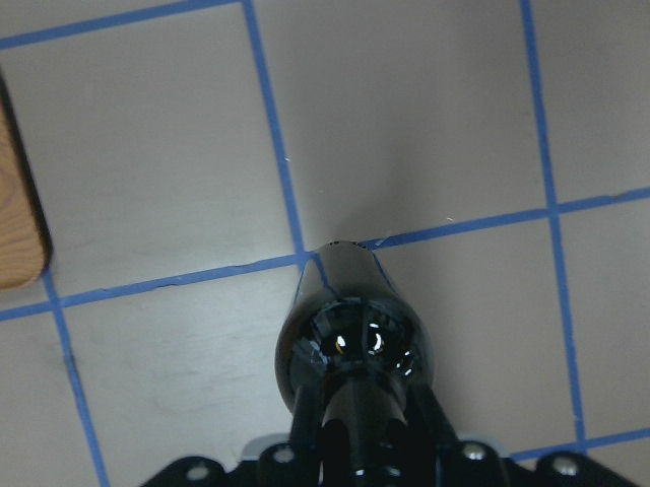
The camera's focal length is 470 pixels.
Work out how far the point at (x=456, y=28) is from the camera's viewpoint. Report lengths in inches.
16.3 in
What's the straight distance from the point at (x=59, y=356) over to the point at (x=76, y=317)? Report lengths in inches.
1.7 in
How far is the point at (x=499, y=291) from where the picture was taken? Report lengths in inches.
17.6 in
